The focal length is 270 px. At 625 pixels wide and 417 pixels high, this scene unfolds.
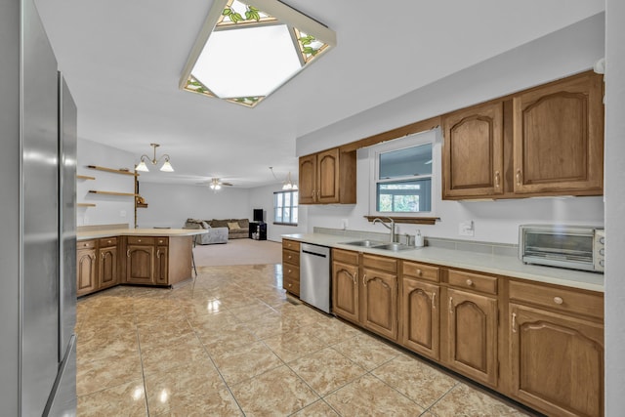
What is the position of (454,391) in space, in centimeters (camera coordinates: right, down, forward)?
(99, 128, 188)

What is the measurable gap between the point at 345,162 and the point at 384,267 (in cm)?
160

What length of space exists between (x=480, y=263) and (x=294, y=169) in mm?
6185

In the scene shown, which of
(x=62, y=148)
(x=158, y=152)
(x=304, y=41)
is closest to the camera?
(x=62, y=148)

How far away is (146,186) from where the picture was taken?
34.9ft

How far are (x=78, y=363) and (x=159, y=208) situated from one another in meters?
9.83

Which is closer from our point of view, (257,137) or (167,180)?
(257,137)

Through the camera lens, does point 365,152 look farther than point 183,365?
Yes

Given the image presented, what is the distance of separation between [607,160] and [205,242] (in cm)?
1005

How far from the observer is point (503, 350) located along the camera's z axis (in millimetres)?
1756

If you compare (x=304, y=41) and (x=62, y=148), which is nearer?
(x=62, y=148)

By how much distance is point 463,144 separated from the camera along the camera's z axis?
226 cm

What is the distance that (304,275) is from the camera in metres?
3.46

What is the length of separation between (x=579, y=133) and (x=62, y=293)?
279 cm

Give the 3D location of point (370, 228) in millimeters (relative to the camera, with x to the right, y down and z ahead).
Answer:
(742, 249, 3426)

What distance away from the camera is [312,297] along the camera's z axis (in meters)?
3.33

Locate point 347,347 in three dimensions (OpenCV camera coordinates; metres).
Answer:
(0.32, 1.27, 2.47)

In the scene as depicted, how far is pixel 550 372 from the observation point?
157cm

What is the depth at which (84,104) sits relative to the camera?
3064mm

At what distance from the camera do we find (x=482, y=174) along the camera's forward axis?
84.0 inches

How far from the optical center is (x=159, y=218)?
1089cm

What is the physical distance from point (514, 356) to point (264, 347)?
190 cm

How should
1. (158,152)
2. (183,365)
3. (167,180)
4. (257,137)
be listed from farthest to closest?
(167,180) > (158,152) > (257,137) > (183,365)
